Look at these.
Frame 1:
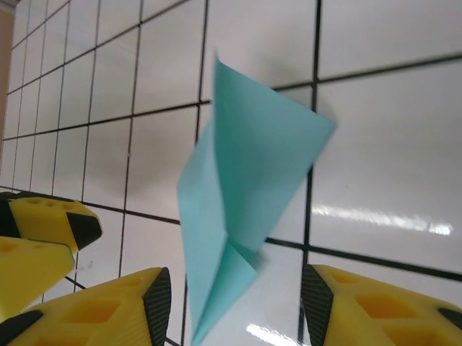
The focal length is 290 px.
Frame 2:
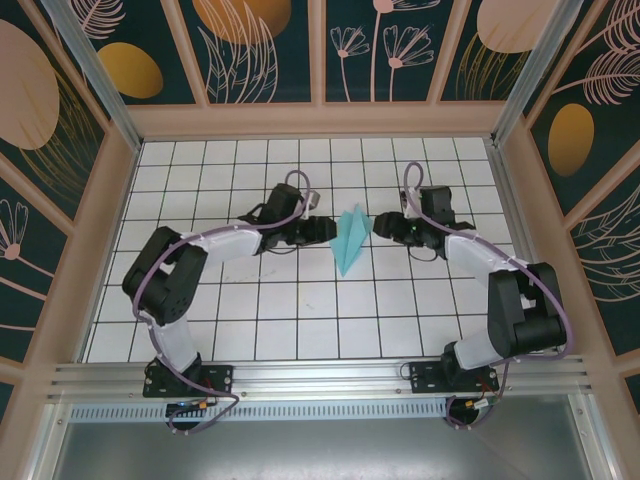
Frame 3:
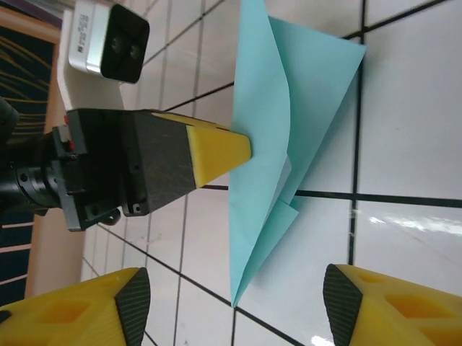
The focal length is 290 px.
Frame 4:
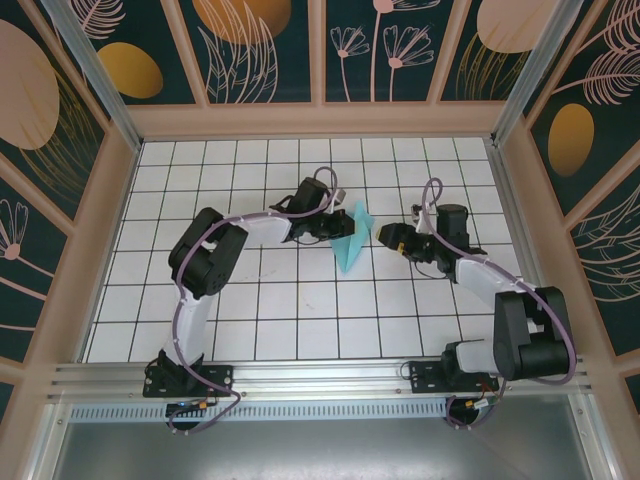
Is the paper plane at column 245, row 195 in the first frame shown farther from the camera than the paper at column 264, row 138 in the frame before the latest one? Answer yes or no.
yes

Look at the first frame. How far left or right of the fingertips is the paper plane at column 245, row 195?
right: 8 millimeters

